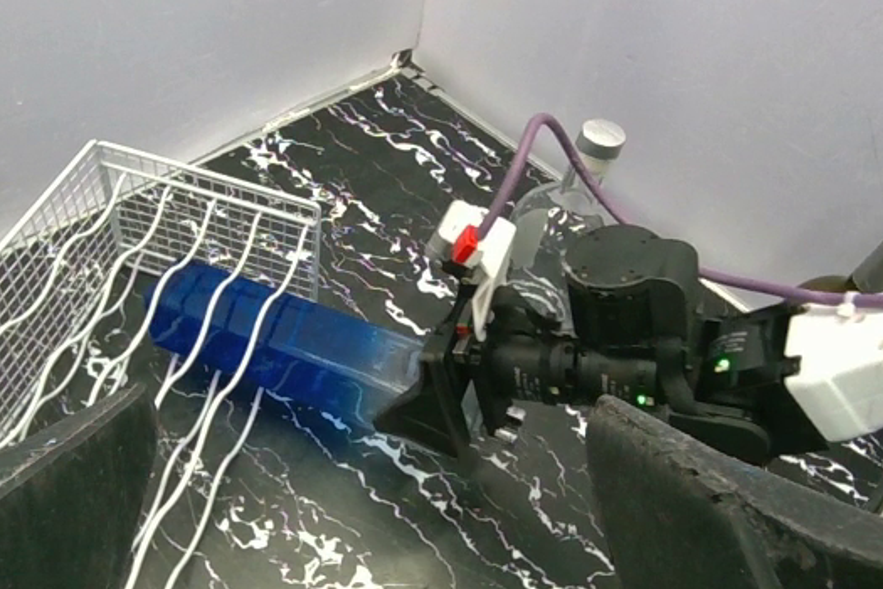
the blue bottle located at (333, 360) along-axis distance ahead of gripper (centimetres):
24
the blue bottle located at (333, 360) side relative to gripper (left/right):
left
